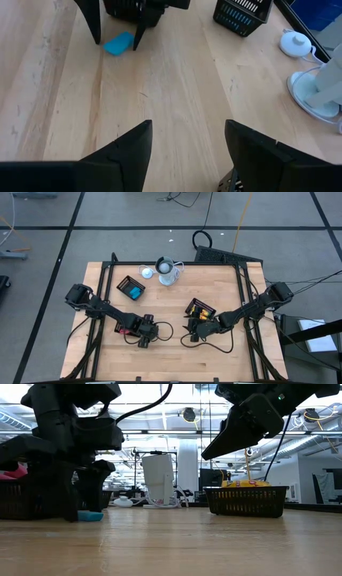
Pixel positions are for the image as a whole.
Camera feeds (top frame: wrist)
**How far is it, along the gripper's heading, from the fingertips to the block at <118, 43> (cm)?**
18.6 cm

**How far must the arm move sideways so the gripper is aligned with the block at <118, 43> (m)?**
left: 0.095 m

